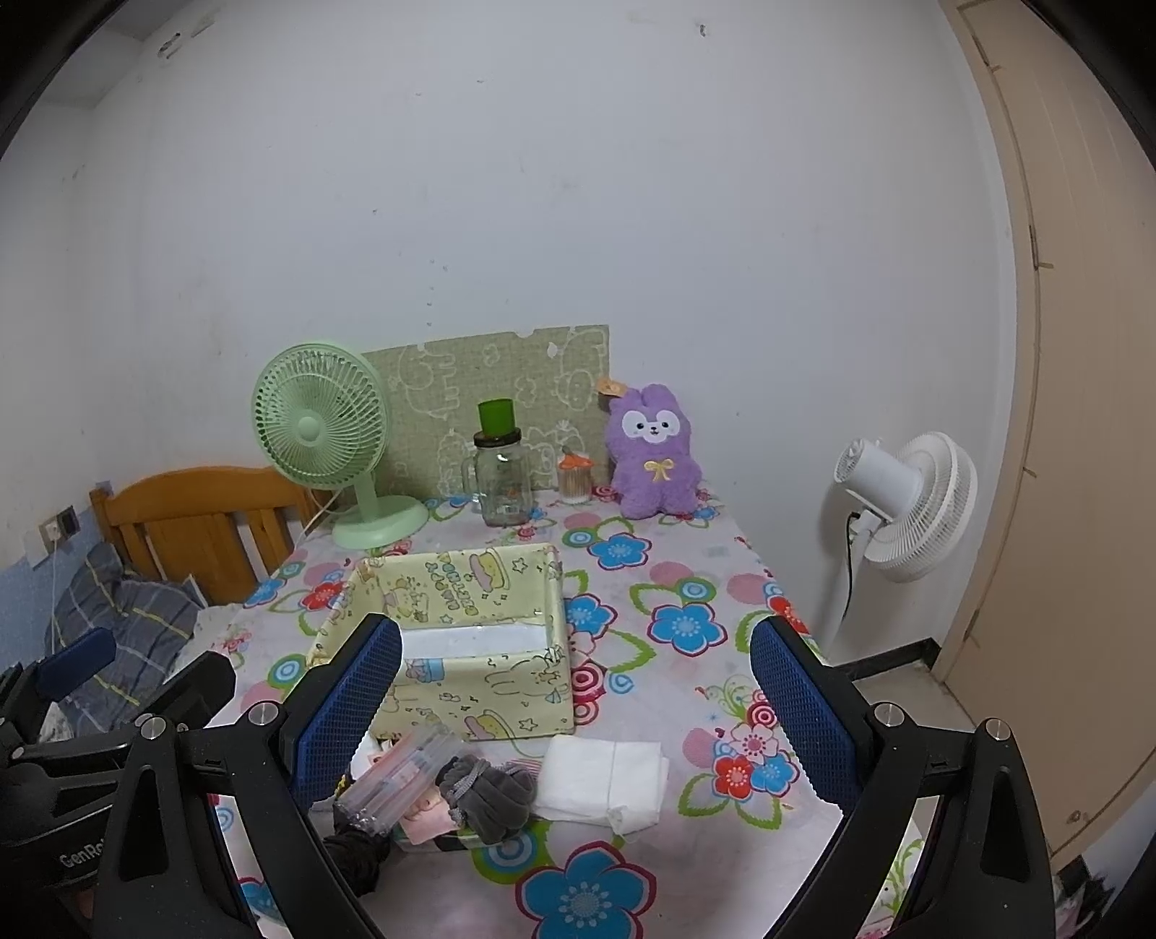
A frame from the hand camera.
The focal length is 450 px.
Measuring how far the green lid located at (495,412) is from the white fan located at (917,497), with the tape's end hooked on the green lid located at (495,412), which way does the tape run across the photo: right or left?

right

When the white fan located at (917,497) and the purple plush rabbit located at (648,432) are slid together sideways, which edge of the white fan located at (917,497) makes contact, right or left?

left

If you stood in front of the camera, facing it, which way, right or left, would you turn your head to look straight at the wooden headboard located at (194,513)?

right

